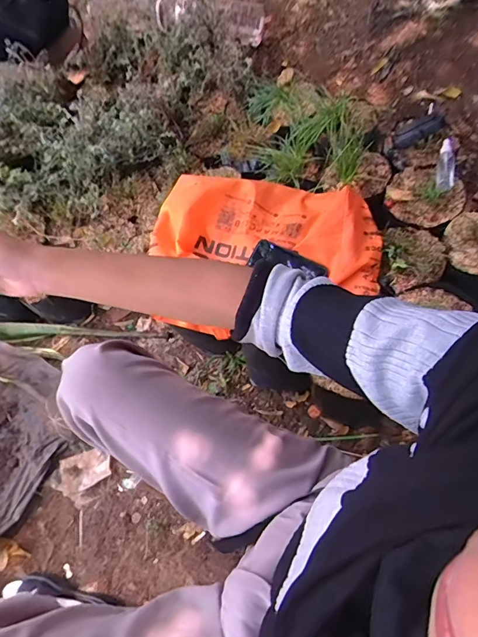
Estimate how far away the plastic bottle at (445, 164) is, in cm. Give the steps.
Opposite edges: (446, 138), (445, 191)
Actual span ≈ 11.1 cm
Span in pixels = √((446 − 445)² + (191 − 138)²) = 53 px
Focal length ≈ 420 px
Distance from the camera = focal length × actual span / span in pixels = 420 × 11.1 / 53 = 88.0 cm
